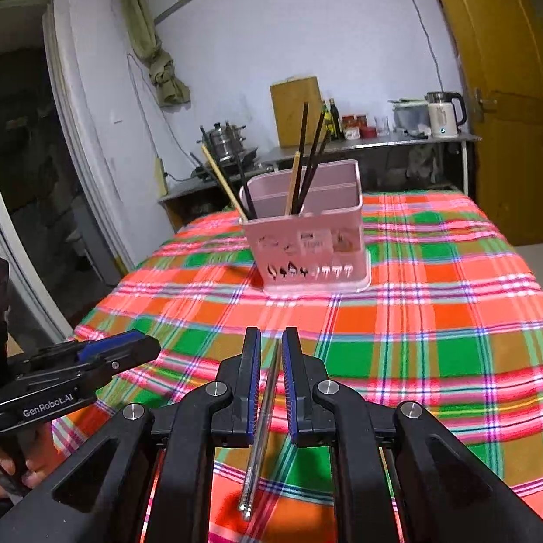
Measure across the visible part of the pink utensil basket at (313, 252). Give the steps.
True size ≈ 13.8 cm
Opposite edges: (246, 238), (362, 224)
Apparent size = √((362 - 246)² + (238 - 224)²) = 117 px
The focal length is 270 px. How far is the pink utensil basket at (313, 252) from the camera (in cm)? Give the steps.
Distance = focal length · true size / apparent size = 270 · 13.8 / 117 = 31.8 cm
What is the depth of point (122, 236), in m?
1.34
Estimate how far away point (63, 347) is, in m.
0.17
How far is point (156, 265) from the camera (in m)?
0.55
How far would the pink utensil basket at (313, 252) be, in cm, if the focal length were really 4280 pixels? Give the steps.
Distance = focal length · true size / apparent size = 4280 · 13.8 / 117 = 504.8 cm
